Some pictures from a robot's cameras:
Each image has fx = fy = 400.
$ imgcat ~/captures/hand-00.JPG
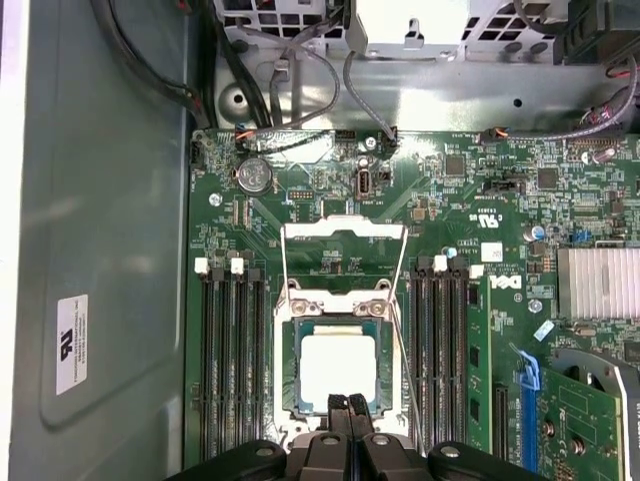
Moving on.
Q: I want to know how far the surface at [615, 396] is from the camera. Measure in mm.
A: approx. 171 millimetres
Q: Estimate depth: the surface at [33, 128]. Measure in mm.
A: approx. 111 millimetres
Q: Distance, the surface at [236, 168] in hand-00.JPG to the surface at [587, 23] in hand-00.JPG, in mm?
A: approx. 190 millimetres
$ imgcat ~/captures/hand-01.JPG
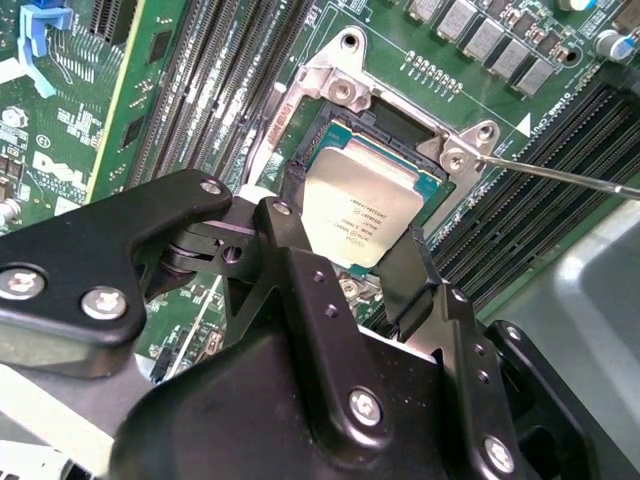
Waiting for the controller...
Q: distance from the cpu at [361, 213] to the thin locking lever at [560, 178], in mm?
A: approx. 66 millimetres
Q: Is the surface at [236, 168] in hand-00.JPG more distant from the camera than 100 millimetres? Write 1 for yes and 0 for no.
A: 1
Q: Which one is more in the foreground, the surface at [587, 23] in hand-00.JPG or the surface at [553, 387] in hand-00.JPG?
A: the surface at [587, 23] in hand-00.JPG
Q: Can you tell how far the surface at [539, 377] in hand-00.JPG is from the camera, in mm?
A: approx. 223 millimetres
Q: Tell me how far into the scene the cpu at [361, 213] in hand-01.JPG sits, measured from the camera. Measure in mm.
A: approx. 149 millimetres
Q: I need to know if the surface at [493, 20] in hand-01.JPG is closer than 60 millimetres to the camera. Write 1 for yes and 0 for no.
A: 0
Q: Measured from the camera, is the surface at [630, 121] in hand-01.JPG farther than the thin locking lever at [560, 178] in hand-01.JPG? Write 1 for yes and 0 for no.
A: 1
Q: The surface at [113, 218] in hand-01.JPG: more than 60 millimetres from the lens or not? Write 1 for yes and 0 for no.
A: 1
